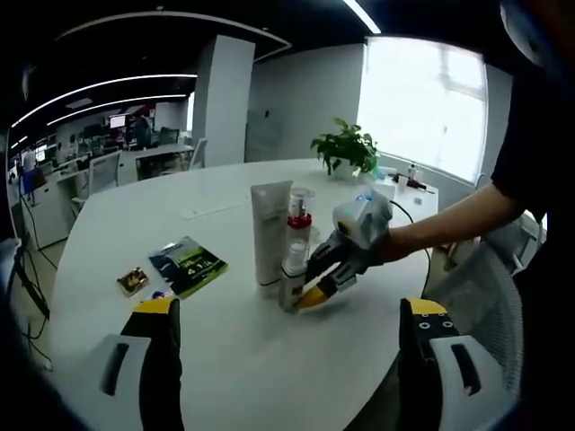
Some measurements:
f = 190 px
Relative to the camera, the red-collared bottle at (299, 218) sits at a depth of 271 mm.
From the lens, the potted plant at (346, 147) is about 967 mm away.
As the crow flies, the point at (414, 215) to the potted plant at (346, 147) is 512 mm.
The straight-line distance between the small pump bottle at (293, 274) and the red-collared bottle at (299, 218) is 81 mm.
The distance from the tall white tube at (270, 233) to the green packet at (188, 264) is 208 mm.
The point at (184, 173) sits 915 mm from the camera.
